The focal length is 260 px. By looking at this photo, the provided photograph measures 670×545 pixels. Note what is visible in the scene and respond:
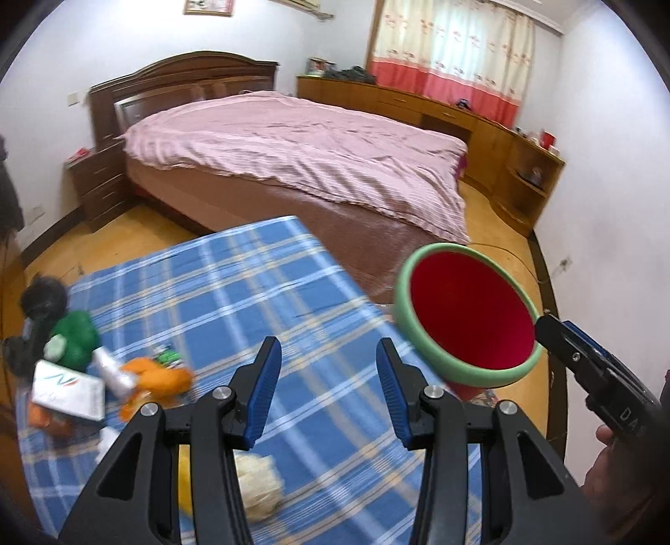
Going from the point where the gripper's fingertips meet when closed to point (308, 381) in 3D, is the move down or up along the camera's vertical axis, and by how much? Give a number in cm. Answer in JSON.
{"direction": "down", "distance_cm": 7.0}

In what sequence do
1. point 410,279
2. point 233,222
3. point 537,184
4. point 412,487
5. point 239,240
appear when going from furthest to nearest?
point 537,184 > point 233,222 > point 239,240 > point 410,279 > point 412,487

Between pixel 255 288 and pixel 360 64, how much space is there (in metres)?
3.599

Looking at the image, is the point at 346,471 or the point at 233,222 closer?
the point at 346,471

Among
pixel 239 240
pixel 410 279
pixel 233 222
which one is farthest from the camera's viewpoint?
pixel 233 222

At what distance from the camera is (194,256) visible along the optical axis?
0.350 metres

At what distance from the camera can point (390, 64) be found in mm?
2229

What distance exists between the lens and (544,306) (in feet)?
3.886

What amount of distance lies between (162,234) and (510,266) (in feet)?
7.183

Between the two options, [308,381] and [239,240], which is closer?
[308,381]

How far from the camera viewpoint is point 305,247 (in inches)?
15.46

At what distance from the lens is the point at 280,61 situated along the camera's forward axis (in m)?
2.254

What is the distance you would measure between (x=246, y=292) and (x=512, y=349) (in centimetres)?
42.5

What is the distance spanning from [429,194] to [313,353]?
603mm

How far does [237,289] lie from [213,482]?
0.965 feet

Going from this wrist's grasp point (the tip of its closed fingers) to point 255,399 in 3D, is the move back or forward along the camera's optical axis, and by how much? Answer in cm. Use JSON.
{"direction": "back", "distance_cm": 5.5}

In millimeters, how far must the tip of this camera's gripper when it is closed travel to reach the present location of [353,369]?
143

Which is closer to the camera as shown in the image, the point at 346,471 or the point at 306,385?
the point at 346,471

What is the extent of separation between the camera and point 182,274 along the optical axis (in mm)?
321

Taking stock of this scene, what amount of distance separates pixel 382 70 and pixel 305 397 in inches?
133.92

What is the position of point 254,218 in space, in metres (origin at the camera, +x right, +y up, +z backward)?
(-0.283, 0.216, -0.891)

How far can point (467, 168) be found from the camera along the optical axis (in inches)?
93.96

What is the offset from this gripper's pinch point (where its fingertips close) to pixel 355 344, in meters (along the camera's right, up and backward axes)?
(0.026, -0.040, -0.150)

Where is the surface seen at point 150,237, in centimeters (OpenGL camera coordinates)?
(-103.3, 22.5, -118.3)

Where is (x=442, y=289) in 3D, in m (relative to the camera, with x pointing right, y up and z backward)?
(0.199, -0.021, -0.434)

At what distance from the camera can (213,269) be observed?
33.7cm

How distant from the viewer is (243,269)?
0.344 meters
